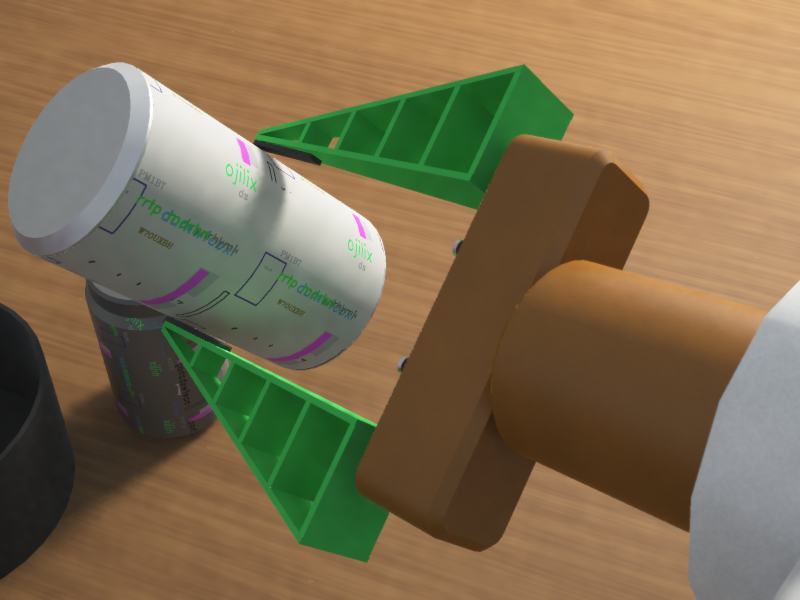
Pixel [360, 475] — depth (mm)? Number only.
265

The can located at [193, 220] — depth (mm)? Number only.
320

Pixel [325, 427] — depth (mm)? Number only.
296

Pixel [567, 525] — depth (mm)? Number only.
655

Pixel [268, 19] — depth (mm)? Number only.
1050

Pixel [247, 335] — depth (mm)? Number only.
365

